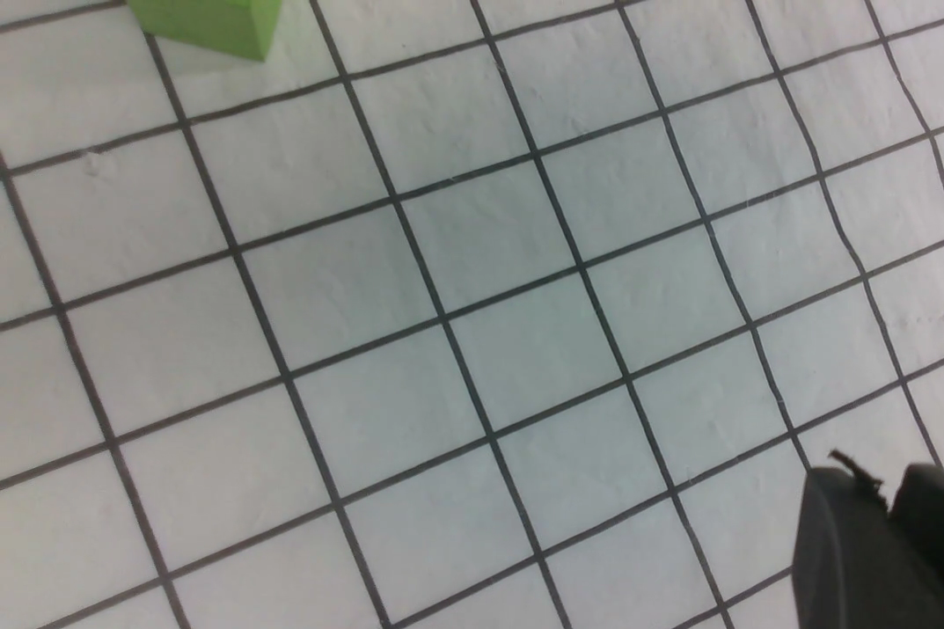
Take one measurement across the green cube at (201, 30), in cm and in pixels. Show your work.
Actual span ~ 3.6 cm
Endpoints: (144, 30), (274, 30)
Span in the image = 274 - 144 = 130 px
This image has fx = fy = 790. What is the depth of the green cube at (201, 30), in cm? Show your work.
Depth = focal length * actual span / span in the image = 790 * 3.6 / 130 = 21.9 cm
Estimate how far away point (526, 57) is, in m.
0.26
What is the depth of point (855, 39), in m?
0.30
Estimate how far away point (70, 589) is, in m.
0.21
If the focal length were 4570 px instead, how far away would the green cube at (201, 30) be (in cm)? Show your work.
Depth = focal length * actual span / span in the image = 4570 * 3.6 / 130 = 126.6 cm
